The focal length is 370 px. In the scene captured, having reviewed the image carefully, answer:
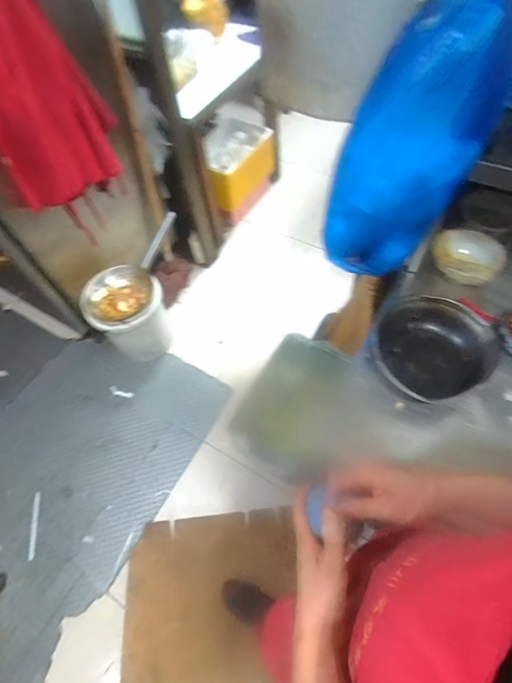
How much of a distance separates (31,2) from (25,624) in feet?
5.70

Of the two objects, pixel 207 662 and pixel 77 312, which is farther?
pixel 77 312

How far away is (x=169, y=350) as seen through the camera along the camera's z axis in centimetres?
167.3

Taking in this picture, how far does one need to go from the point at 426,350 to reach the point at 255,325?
1032 mm

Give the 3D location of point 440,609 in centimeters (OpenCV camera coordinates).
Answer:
(14.1, 20.5, 28.2)

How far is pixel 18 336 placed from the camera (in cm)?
196.6

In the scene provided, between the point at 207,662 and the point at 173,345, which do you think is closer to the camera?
the point at 207,662

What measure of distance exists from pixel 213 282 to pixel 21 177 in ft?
2.98

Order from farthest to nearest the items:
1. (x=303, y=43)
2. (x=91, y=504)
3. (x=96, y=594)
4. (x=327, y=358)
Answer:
(x=91, y=504), (x=96, y=594), (x=327, y=358), (x=303, y=43)

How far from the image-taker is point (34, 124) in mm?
973

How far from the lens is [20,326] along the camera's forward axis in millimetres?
1954

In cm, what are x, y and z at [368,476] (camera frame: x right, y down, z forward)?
(13.4, 16.0, 43.8)

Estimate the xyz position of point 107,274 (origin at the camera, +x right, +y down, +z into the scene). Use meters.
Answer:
(-0.582, -0.262, 1.451)

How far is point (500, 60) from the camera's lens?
0.47 metres

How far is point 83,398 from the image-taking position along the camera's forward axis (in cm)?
162.3

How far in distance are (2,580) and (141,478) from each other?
0.53 m

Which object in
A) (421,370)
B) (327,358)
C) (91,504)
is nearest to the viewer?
(421,370)

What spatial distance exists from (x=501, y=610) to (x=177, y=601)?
1283mm

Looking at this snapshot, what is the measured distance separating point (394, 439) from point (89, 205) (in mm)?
1194

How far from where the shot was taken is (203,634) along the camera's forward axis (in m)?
1.19

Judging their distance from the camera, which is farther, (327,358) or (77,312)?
(77,312)

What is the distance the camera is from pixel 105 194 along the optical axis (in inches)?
50.94

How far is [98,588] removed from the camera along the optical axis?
1.25 metres
